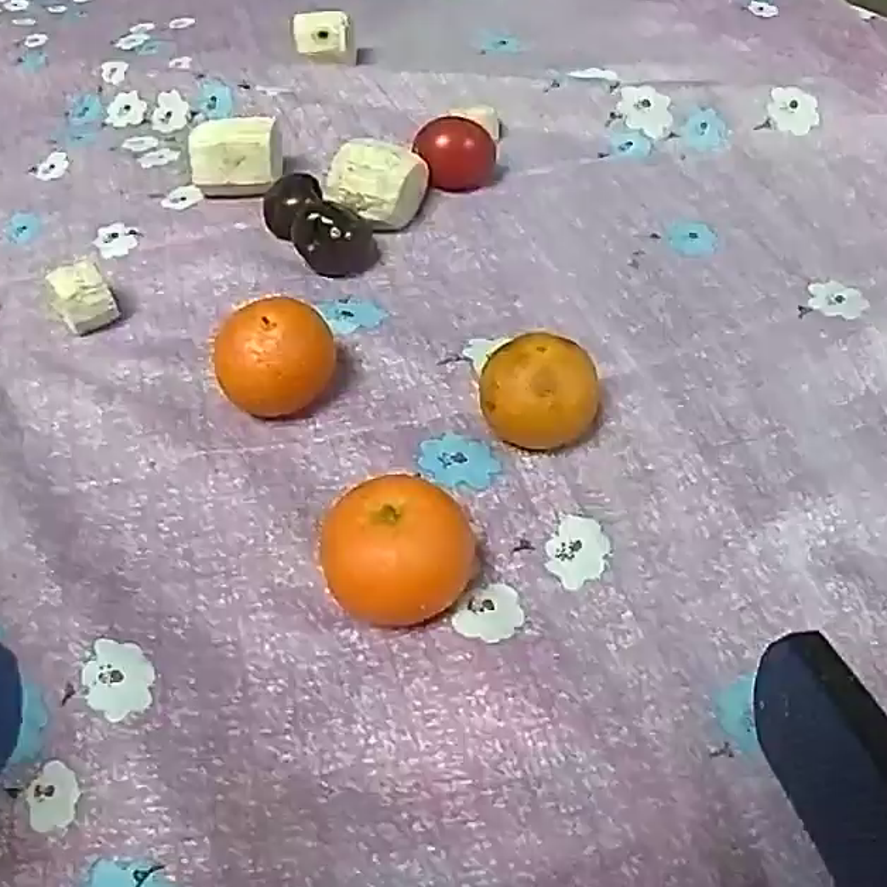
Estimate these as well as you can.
If you swept your eyes up from the bottom edge of the picture, which of the orange seen at (391, 544) or the red fruit seen at (462, 154) would you come to first? The orange
In a NumPy image array indexed as img[row, col] with row 0 at the top, is the row index of the red fruit seen at (462, 154) larger than that of the orange seen at (391, 544)? No
